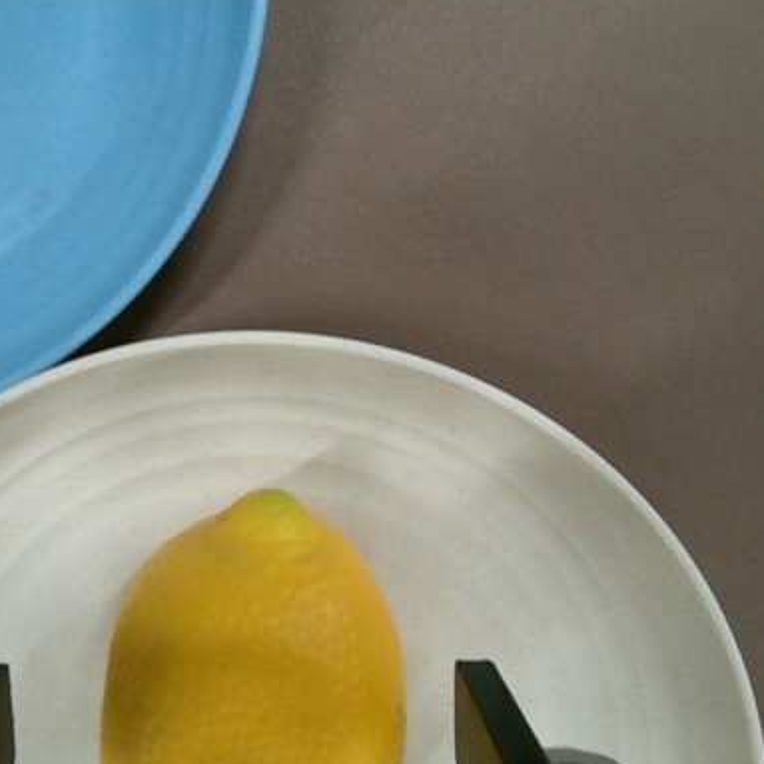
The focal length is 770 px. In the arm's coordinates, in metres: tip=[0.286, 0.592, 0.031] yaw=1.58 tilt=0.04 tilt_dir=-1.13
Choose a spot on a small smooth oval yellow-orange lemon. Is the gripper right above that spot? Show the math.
Small smooth oval yellow-orange lemon: at (254, 703)
Spot straight below the gripper: (233, 677)
Error right in the picture ≈ 0.006 m
Error up in the picture ≈ 0.011 m (as if seen from straight overhead; perspective puts the point's pixel below the landing spot)
Picture right, in the arm's axes = (cos(yaw), sin(yaw)) = (cos(1.58), sin(1.58)) = (-0.009, 1.000)
Picture up, in the arm's axes = (-sin(yaw), cos(yaw)) = (-1.000, -0.009)
Move = error right × picture right + error up × picture up = 0.006 × (-0.009, 1.000) + 0.011 × (-1.000, -0.009) = (-0.011, 0.006) m
Goal = tip + move = (0.286, 0.592) + (-0.011, 0.006) = (0.275, 0.598) m
Distance to move = √((-0.011)² + 0.006²) = 0.013 m
Lined up (within 0.02 m)? 0.013 < 0.02, so yes
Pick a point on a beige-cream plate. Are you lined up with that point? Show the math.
Beige-cream plate: at (539, 513)
Spot straight below the gripper: (233, 677)
Error right in the picture ≈ 0.066 m
Error up in the picture ≈ 0.033 m
Picture right, in the arm's axes = (cos(yaw), sin(yaw)) = (cos(1.58), sin(1.58)) = (-0.009, 1.000)
Picture up, in the arm's axes = (-sin(yaw), cos(yaw)) = (-1.000, -0.009)
Move = error right × picture right + error up × picture up = 0.066 × (-0.009, 1.000) + 0.033 × (-1.000, -0.009) = (-0.034, 0.066) m
Goal = tip + move = (0.286, 0.592) + (-0.034, 0.066) = (0.252, 0.658) m
Distance to move = √((-0.034)² + 0.066²) = 0.074 m
Lined up (within 0.02 m)? 0.074 ≥ 0.02, so no
